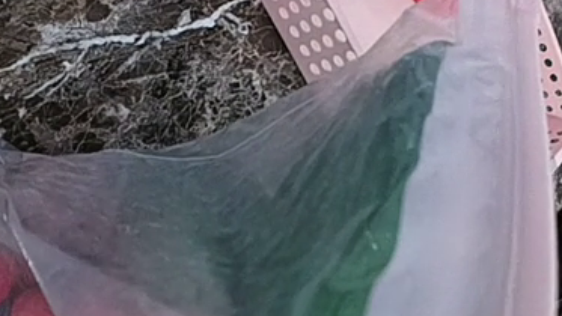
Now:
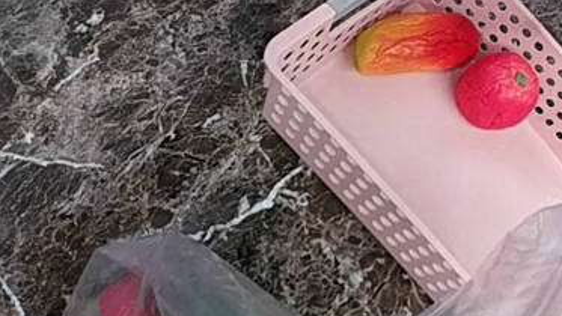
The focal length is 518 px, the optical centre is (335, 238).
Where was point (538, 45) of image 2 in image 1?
out of view
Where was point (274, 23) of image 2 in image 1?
out of view
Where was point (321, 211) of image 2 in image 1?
[259, 43]
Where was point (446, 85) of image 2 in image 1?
out of view
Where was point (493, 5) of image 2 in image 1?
out of view
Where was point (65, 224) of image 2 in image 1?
out of view
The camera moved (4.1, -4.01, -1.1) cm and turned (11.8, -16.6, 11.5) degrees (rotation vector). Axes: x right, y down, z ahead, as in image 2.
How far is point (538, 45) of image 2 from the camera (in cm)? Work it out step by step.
In image 1: out of view, so can't triangulate
Depth: about 38.3 cm
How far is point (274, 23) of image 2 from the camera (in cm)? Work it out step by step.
In image 1: out of view, so can't triangulate
Depth: about 39.3 cm
